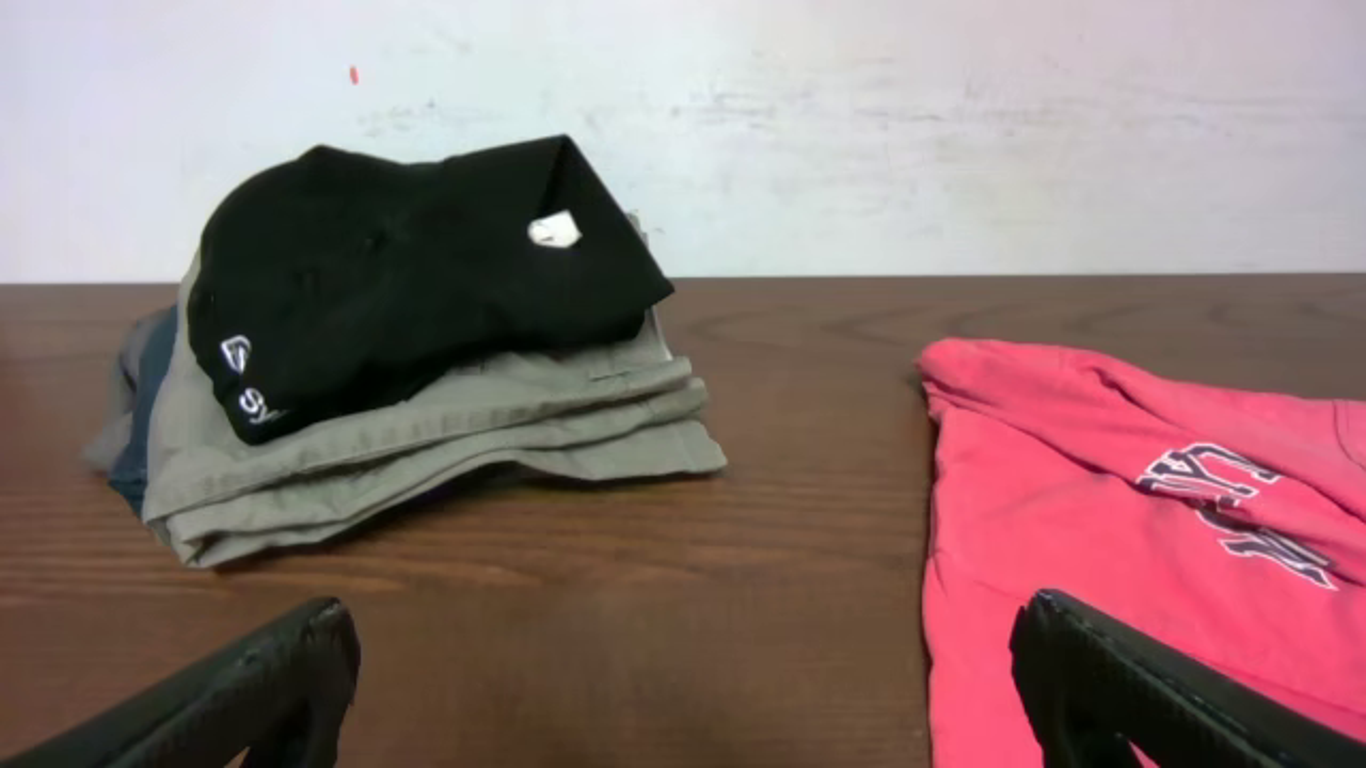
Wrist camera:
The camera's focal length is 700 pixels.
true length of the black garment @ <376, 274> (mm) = 228
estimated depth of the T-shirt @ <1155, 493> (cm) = 38.0
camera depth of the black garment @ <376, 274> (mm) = 336
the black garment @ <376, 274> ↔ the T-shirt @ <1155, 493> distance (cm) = 42.8
